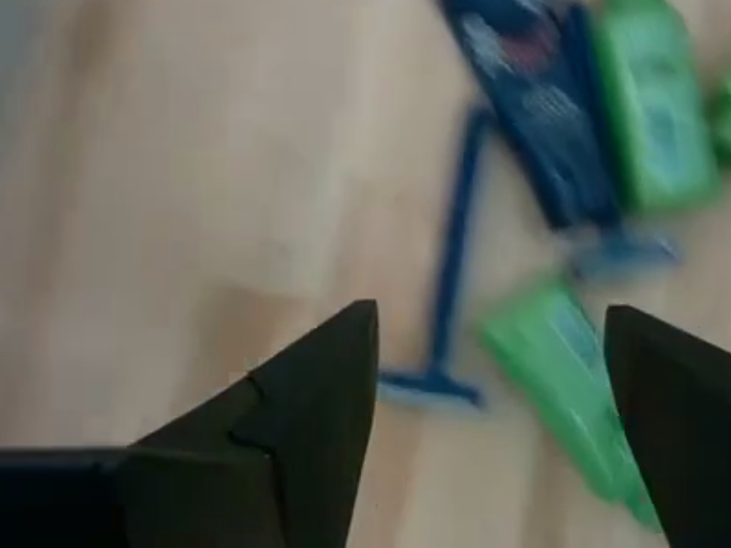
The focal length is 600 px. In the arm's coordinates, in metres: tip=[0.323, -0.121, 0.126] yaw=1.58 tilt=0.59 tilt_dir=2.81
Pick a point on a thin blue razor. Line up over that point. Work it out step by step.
Thin blue razor: at (451, 263)
Going straight down, the gripper lands at: (399, 337)
Error right in the picture ≈ 0.019 m
Error up in the picture ≈ 0.028 m
Picture right, in the arm's axes = (cos(yaw), sin(yaw)) = (cos(1.58), sin(1.58)) = (-0.009, 1.000)
Picture up, in the arm's axes = (-sin(yaw), cos(yaw)) = (-1.000, -0.009)
Move = error right · picture right + error up · picture up = 0.019 · (-0.009, 1.000) + 0.028 · (-1.000, -0.009) = (-0.028, 0.019) m
Goal = tip + move = (0.323, -0.121) + (-0.028, 0.019) = (0.295, -0.102) m
Length of the move = √((-0.028)² + 0.019²) = 0.034 m
Lined up before the move (within 0.02 m)? 0.034 ≥ 0.02, so no
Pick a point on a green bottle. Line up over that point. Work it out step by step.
Green bottle: at (567, 387)
Going straight down, the gripper lands at: (399, 337)
Error right in the picture ≈ 0.054 m
Error up in the picture ≈ -0.017 m
Picture right, in the arm's axes = (cos(yaw), sin(yaw)) = (cos(1.58), sin(1.58)) = (-0.009, 1.000)
Picture up, in the arm's axes = (-sin(yaw), cos(yaw)) = (-1.000, -0.009)
Move = error right · picture right + error up · picture up = 0.054 · (-0.009, 1.000) + (-0.017) · (-1.000, -0.009) = (0.017, 0.054) m
Goal = tip + move = (0.323, -0.121) + (0.017, 0.054) = (0.340, -0.067) m
Length of the move = √(0.017² + 0.054²) = 0.057 m
Lined up before the move (within 0.02 m)? 0.057 ≥ 0.02, so no
